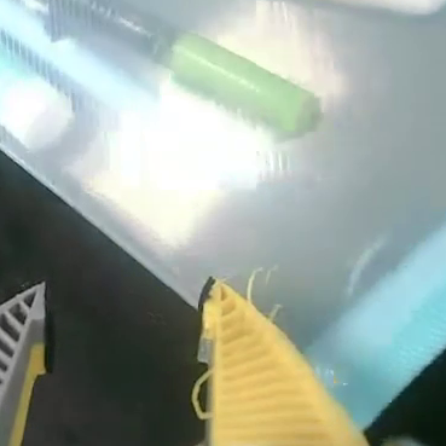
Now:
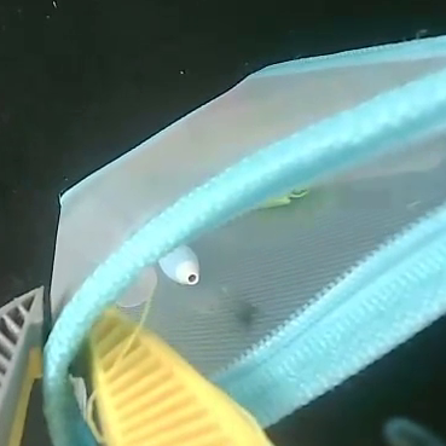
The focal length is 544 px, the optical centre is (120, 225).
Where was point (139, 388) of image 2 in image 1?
moved
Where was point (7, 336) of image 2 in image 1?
on the gripper
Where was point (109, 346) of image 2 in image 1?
moved
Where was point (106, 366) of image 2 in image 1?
moved
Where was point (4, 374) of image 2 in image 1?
on the gripper
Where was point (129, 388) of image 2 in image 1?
moved
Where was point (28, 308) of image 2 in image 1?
on the gripper
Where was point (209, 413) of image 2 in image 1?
on the gripper
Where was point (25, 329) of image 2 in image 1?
on the gripper
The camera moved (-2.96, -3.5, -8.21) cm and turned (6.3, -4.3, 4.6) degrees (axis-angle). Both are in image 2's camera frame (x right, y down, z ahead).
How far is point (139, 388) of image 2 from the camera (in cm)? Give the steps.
In image 1: it moved, so can't triangulate
Estimated depth ≈ 10.2 cm
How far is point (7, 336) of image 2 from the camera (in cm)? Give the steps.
In image 1: it moves with the camera, so can't triangulate
Estimated depth ≈ 11.4 cm
